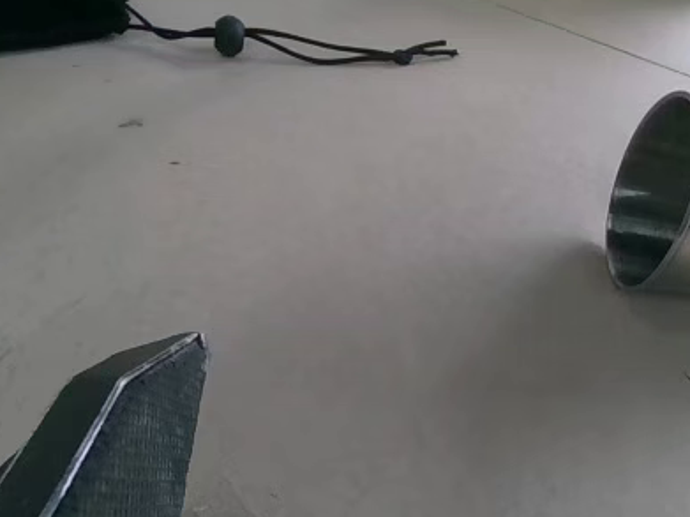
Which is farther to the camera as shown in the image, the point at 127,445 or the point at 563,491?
the point at 563,491

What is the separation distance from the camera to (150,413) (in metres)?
0.08

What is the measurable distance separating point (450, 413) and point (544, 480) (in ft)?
0.09

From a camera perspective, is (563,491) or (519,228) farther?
(519,228)

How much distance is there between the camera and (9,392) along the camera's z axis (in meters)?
0.18

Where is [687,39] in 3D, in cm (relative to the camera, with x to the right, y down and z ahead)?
(18.2, -11.6, 36.6)

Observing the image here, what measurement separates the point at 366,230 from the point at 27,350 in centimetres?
10.9

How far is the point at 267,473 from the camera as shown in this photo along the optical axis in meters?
0.16

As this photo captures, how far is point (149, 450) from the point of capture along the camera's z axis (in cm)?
8.0

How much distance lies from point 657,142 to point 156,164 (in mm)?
173

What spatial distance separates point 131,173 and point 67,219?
31 millimetres

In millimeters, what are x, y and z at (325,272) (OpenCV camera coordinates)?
(-6, 5, 218)

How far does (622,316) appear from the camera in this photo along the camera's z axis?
0.688 ft

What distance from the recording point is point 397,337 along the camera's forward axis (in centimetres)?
19.8

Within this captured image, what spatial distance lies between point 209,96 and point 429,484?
194mm

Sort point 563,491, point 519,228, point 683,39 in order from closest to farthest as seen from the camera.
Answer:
point 563,491 < point 519,228 < point 683,39

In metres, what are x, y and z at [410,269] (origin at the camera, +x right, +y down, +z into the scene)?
(0.021, 0.004, 0.222)

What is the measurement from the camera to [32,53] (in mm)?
313

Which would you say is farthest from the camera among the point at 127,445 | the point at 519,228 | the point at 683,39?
the point at 683,39

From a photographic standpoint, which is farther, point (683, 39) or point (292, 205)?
point (683, 39)

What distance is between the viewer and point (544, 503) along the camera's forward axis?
0.16m

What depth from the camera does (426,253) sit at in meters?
0.23
